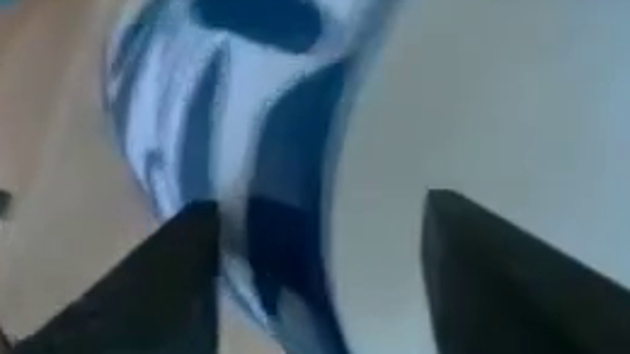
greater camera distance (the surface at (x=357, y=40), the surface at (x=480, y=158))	the surface at (x=480, y=158)
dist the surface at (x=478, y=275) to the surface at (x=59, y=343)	43 millimetres
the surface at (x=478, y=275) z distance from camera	85 millimetres
